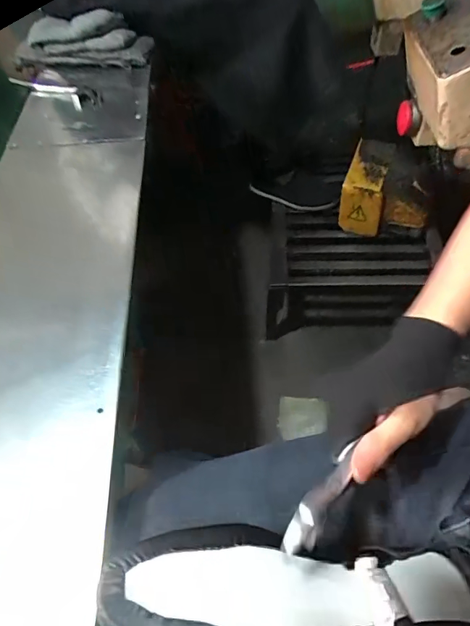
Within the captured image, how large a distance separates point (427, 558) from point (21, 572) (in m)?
0.337

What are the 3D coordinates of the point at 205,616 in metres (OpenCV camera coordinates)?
(-0.019, 0.198, 0.281)

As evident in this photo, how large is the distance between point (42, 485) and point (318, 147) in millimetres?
1085

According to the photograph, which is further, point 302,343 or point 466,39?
point 302,343

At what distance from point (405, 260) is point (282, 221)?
345 mm

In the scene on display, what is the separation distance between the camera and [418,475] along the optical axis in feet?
1.286

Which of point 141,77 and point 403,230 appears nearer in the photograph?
point 141,77

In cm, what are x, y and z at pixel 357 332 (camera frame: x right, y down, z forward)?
(38.1, 6.1, 133.1)

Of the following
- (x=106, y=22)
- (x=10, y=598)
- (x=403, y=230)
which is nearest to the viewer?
(x=10, y=598)

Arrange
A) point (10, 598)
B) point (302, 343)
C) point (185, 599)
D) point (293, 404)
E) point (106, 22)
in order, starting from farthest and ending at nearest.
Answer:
point (302, 343) → point (106, 22) → point (293, 404) → point (10, 598) → point (185, 599)

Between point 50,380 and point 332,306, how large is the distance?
95.9 cm

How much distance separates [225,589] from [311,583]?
0.064m

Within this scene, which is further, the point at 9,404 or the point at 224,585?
the point at 9,404

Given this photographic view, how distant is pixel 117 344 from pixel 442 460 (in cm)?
34.0

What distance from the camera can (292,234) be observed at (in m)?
1.186

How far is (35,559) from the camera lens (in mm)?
363

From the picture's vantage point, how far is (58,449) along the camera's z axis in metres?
0.405

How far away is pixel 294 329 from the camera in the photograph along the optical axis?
130.0 cm

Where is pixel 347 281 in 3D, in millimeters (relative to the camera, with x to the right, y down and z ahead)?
(285, -81, 1084)

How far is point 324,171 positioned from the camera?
4.172 ft

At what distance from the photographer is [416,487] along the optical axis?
38.3 centimetres

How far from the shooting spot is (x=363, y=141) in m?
1.182

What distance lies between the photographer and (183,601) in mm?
287
